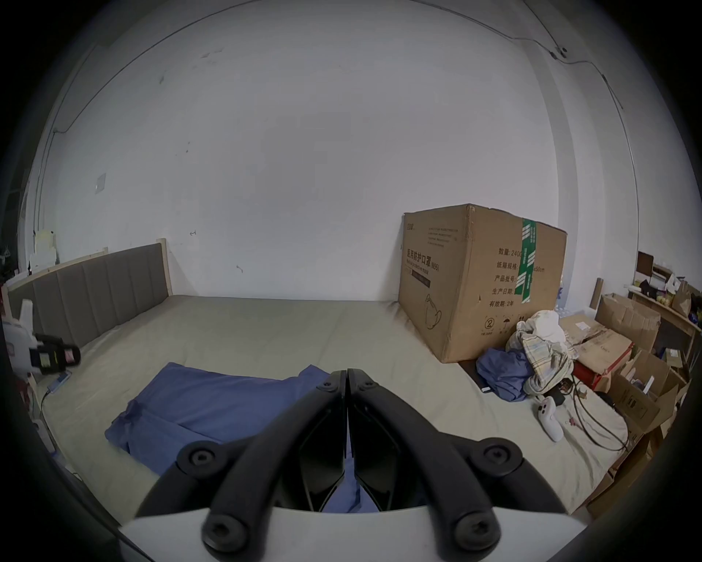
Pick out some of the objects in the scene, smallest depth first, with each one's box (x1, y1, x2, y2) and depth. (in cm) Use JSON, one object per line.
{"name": "blue cloth", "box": [476, 348, 534, 402], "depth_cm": 44.2}
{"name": "large cardboard box", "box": [399, 205, 566, 363], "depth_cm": 52.9}

